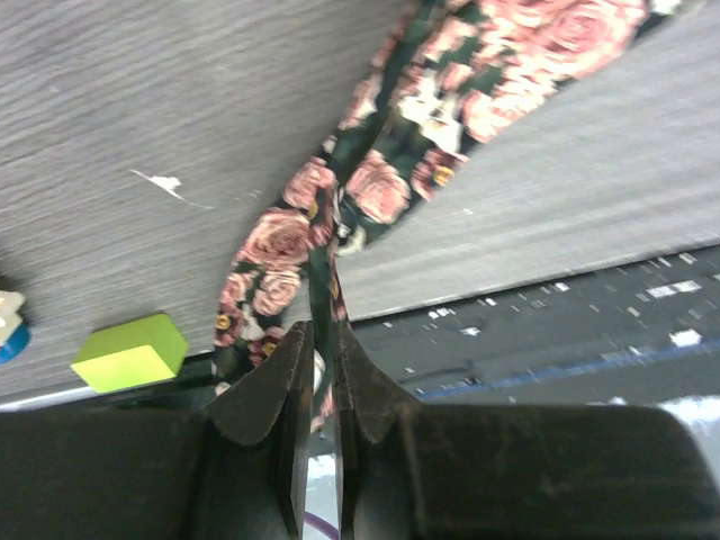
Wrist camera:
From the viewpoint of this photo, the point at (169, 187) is 20.4 cm away.
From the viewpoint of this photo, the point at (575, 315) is 25.0 cm away.
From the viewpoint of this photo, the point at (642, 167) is 20.0 cm away.
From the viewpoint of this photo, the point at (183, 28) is 16.6 cm away.
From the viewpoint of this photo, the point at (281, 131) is 19.0 cm away.
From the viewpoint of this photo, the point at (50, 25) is 16.4 cm away.
